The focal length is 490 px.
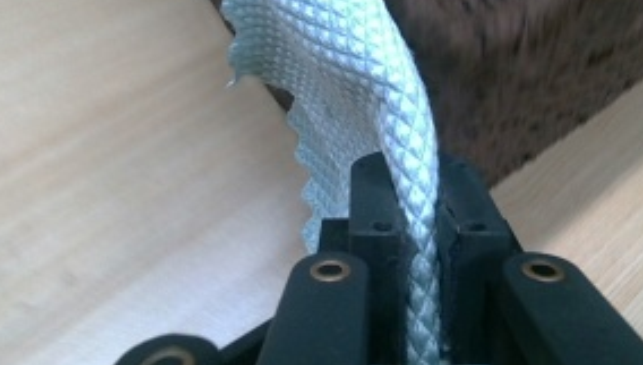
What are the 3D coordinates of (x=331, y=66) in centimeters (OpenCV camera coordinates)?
(0.2, -2.3, 9.7)

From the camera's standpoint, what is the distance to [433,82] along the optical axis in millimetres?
115

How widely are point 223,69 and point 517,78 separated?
153 millimetres

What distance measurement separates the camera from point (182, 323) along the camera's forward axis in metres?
0.189

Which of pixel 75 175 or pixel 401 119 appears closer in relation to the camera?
pixel 401 119

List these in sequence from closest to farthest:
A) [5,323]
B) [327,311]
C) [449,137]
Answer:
[327,311], [449,137], [5,323]

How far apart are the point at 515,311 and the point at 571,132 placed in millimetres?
192

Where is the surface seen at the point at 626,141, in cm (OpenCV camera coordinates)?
(14.7, -2.0, 22.6)

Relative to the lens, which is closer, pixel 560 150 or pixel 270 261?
pixel 270 261

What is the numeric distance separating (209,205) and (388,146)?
0.133 meters

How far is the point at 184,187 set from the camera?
21.4cm

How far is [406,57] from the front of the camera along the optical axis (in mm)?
92

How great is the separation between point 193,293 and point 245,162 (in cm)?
6.0

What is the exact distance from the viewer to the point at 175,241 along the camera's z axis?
0.203 metres

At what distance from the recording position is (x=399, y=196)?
0.296ft

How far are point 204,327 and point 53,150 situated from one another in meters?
0.105

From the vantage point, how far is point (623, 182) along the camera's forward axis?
216mm

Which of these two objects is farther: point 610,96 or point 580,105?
point 610,96

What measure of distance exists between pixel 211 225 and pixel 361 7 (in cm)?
13.5

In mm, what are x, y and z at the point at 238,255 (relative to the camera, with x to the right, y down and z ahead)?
(-33, 29, 201)

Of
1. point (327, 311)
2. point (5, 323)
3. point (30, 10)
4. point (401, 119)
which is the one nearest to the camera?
point (327, 311)

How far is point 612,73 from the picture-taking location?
0.628ft

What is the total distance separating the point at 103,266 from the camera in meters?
0.198
